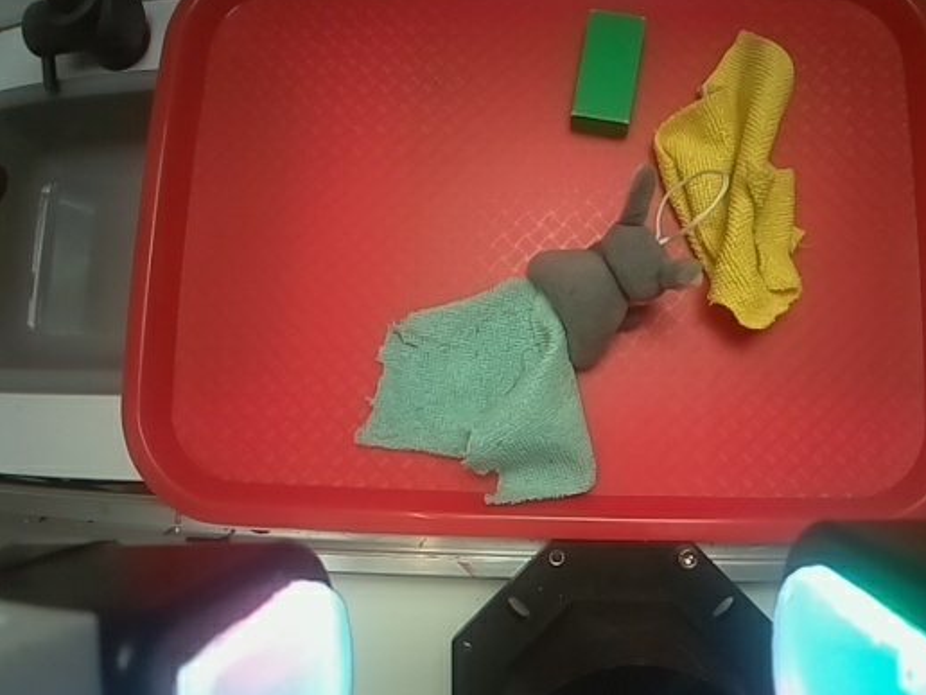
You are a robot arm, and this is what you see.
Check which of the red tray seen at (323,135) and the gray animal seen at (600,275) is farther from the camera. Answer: The red tray is deeper.
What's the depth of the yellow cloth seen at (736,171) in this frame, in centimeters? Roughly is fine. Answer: It's roughly 27 cm from the lens.
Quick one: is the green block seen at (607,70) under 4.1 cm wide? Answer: yes
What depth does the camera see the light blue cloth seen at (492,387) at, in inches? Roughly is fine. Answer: Somewhere near 11 in.
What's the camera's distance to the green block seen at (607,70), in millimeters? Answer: Looks like 291 mm.
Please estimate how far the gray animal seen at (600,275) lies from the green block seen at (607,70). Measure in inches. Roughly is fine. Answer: It comes to 4 in.
